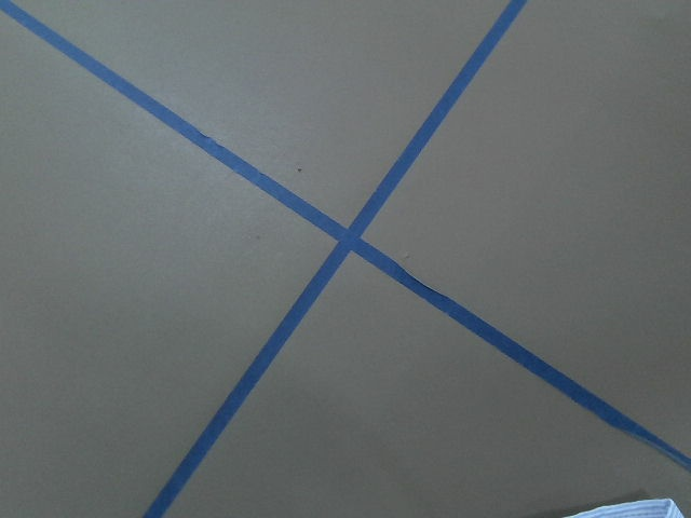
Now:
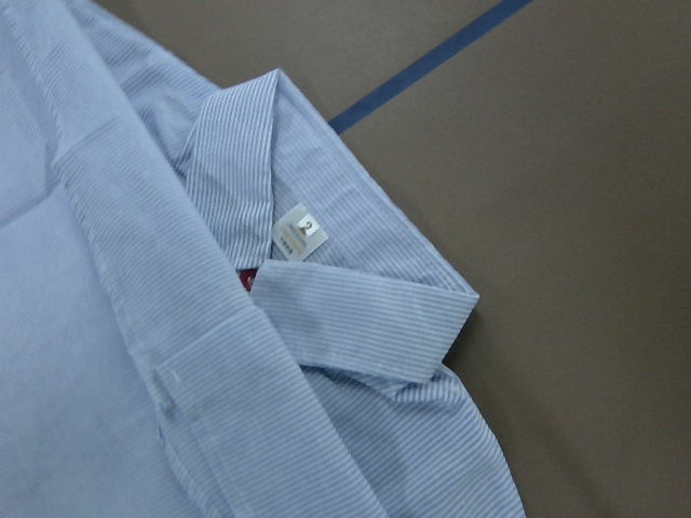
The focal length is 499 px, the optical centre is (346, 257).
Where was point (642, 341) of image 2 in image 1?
out of view
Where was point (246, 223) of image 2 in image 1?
out of view
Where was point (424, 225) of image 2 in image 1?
out of view
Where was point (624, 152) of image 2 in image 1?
[365, 492]
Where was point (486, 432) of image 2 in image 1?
out of view
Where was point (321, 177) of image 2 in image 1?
out of view
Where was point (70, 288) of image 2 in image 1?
out of view
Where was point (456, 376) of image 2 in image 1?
out of view
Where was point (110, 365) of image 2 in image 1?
out of view
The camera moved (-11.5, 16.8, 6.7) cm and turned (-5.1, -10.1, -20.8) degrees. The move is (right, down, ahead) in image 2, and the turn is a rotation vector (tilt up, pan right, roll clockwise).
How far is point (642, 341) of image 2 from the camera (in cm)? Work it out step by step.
Same point in image 1: out of view, so can't triangulate
Depth by eye ≈ 22.1 cm
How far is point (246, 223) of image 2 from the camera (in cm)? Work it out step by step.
Same point in image 1: out of view, so can't triangulate
Depth by eye ≈ 25.7 cm
